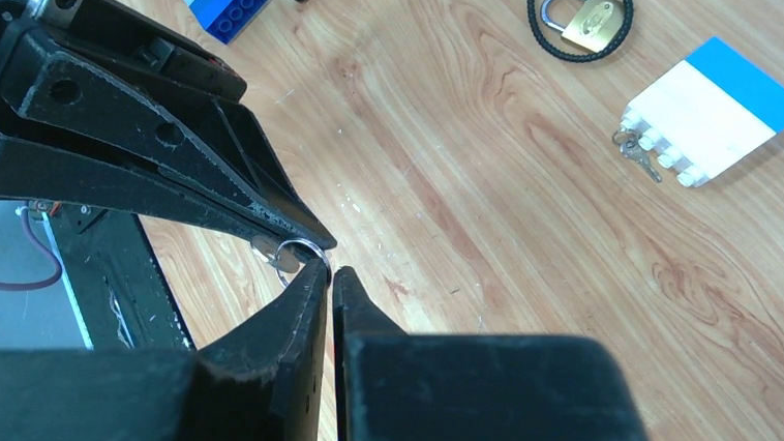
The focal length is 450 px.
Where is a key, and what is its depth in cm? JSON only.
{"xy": [634, 153], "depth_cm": 29.4}
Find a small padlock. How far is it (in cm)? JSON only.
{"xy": [592, 29], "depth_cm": 30.4}
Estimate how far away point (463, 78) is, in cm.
35.0
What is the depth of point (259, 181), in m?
0.179
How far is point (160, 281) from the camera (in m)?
0.459
